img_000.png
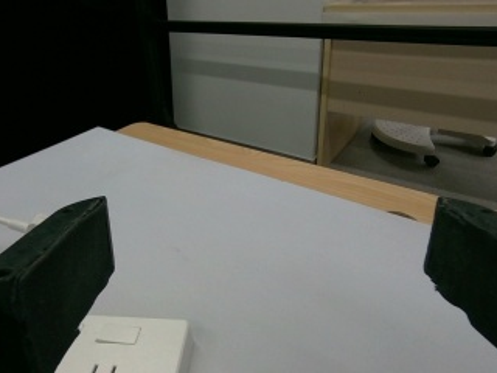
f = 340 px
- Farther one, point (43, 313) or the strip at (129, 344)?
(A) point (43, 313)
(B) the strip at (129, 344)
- (B)
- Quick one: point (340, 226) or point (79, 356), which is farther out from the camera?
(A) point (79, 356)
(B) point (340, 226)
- (B)
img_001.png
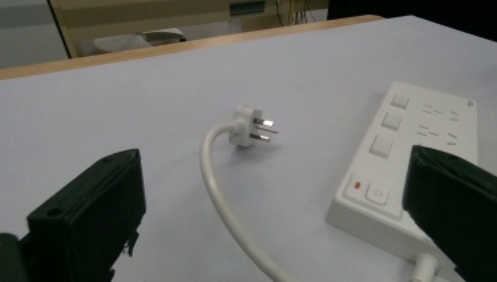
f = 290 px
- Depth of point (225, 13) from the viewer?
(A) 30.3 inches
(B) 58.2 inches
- (B)
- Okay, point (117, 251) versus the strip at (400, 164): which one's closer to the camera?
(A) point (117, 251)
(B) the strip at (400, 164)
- (A)
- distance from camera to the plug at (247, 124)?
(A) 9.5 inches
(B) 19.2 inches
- (A)
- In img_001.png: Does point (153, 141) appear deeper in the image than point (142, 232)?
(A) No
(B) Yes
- (B)
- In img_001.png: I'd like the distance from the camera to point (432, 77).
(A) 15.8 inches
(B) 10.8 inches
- (A)
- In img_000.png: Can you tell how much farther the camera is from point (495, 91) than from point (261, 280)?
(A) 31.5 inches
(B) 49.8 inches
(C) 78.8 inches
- (A)
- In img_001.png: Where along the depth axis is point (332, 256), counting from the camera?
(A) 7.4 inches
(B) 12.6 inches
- (A)
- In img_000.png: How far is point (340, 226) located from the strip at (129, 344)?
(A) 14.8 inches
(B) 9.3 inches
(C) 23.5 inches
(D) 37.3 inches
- (B)
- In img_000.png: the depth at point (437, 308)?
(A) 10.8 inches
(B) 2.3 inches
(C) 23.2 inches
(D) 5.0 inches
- (A)
